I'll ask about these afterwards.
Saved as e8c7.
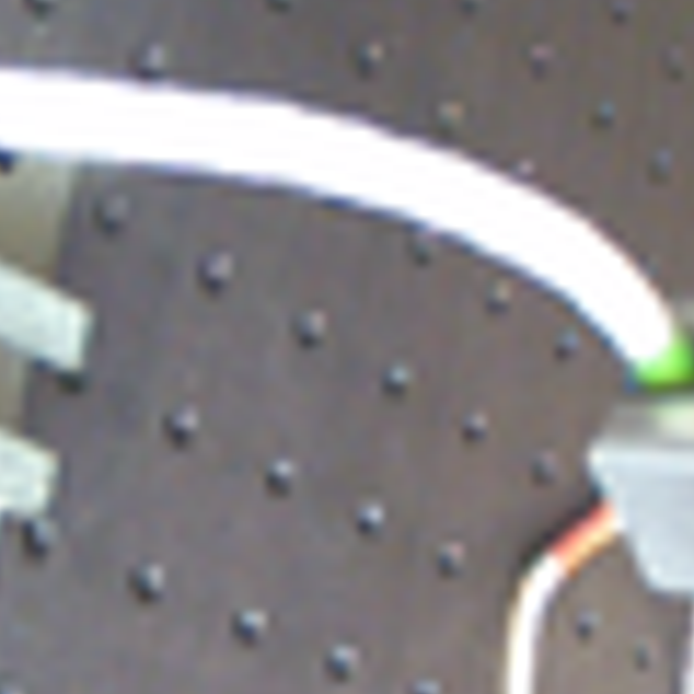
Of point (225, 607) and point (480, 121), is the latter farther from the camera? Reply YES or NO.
YES.
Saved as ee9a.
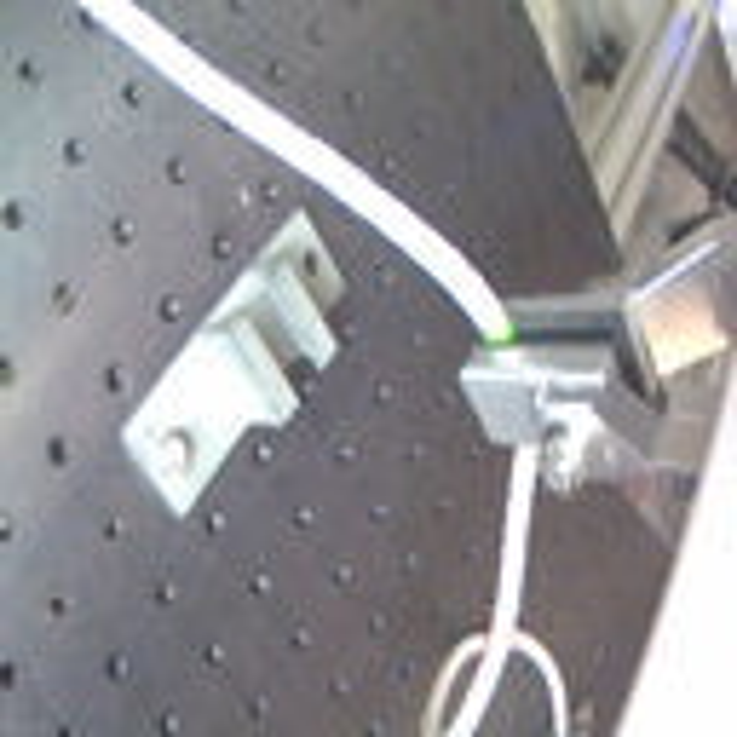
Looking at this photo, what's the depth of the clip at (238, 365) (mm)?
182
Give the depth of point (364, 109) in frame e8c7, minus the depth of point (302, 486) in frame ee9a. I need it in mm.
56
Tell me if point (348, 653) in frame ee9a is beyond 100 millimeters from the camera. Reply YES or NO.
YES.
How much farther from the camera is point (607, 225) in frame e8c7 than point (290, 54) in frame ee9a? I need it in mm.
102
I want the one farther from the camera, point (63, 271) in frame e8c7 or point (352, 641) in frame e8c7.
point (352, 641) in frame e8c7
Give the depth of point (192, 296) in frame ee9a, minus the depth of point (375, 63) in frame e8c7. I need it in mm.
-83
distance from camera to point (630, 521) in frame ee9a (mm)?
363
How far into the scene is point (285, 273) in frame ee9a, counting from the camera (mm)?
187
